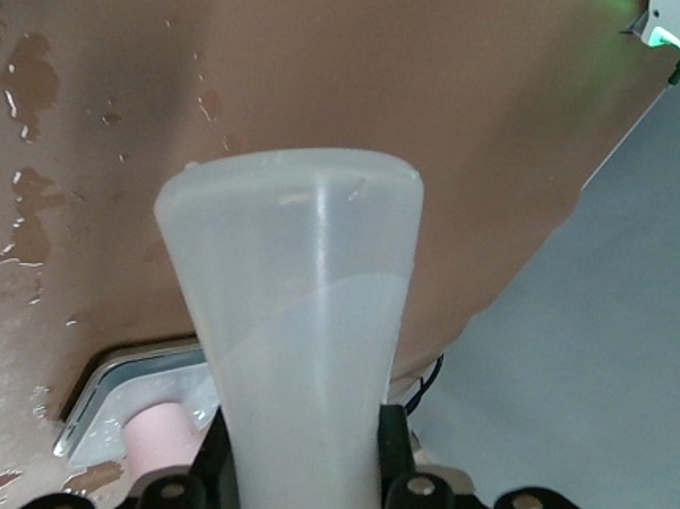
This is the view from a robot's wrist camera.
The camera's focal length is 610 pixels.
(1) How much distance separates the camera from point (48, 259)? Tell me briefly.
Solution: Around 39.6 centimeters.
(2) Need to know if point (46, 96) is further from the camera than point (313, 419).
Solution: Yes
(3) Find the distance between point (305, 182) and the camera. Tell me briefly.
Solution: Roughly 13.7 centimeters from the viewpoint.
(4) Say which is nearer to the lens: point (489, 172) or point (327, 130). Tell me briefly.
Solution: Looks like point (327, 130).
(5) What is the depth value of point (456, 142)? Tell me briefly.
Solution: 55.4 centimeters or so.
(6) How far do you reckon point (456, 142) is from point (489, 172)? Tell me briefly.
Solution: Straight line: 10.4 centimeters.
